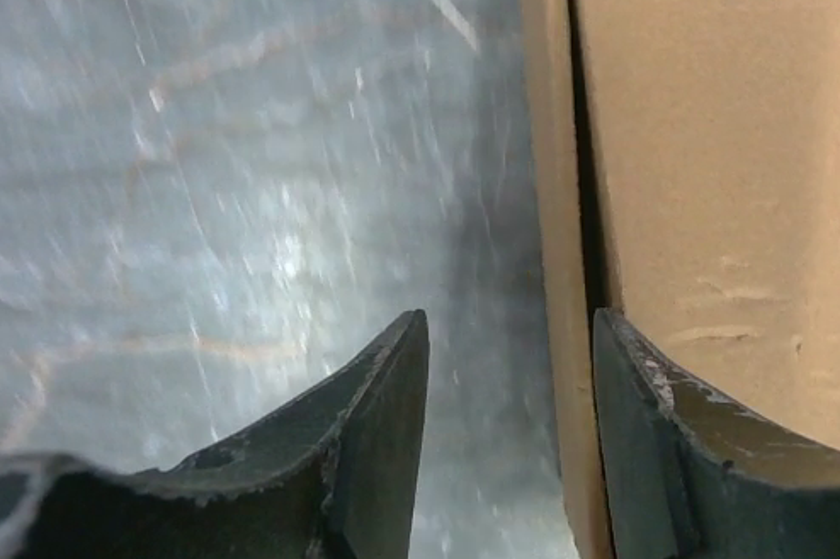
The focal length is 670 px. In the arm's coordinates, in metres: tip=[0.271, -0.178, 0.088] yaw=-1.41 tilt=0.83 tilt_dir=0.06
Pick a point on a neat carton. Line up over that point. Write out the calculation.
Neat carton: pixel (788, 38)
Where the gripper would land: (480, 287)
Offset right in the image ≈ 0.071 m
Offset up in the image ≈ 0.068 m
Image right, in the arm's axes = (cos(yaw), sin(yaw)) = (cos(-1.41), sin(-1.41)) = (0.160, -0.987)
Image up, in the arm's axes = (-sin(yaw), cos(yaw)) = (0.987, 0.160)
Move = offset right × image right + offset up × image up = 0.071 × (0.160, -0.987) + 0.068 × (0.987, 0.160) = (0.078, -0.059) m
Target = tip + move = (0.271, -0.178) + (0.078, -0.059) = (0.349, -0.237) m
Distance to move = √(0.078² + (-0.059)²) = 0.098 m
Lined up already (within 0.02 m)? 0.098 ≥ 0.02, so no
